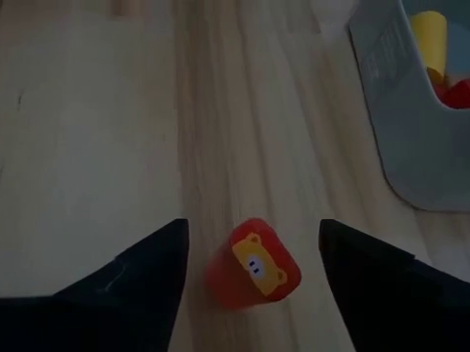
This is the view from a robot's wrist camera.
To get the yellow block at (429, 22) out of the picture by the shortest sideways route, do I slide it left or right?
right
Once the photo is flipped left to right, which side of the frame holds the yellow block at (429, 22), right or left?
left
